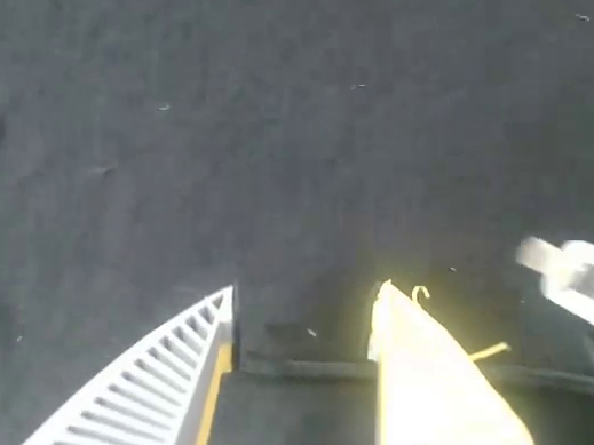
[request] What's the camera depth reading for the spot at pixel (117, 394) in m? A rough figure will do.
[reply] approximately 0.09 m
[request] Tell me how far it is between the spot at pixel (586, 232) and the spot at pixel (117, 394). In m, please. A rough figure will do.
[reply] approximately 0.16 m
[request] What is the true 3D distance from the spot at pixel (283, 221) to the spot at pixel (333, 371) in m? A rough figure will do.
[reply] approximately 0.05 m
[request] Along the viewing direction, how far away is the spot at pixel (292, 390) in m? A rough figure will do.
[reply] approximately 0.17 m
